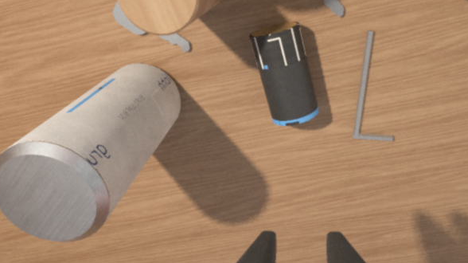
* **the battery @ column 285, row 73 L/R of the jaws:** Left.
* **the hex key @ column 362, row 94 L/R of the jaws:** Right.
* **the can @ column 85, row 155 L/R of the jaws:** Left.
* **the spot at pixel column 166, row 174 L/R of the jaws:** Left.
